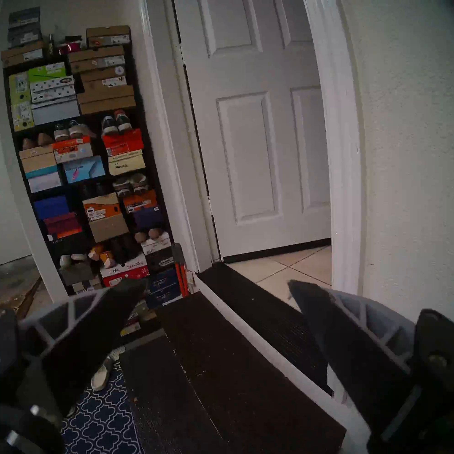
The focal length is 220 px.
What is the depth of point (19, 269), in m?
3.131
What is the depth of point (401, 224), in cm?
27.8
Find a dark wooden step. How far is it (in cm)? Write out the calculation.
Pixel: (271, 317)
Edges: (263, 337), (290, 306)
Size in the image = √((290 - 263)² + (337 - 306)²) = 41 px
Physical size ≈ 14.8 cm
Distance from the camera = focal length · physical size / size in the image = 220 · 14.8 / 41 = 79.4 cm
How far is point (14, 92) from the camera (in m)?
0.905
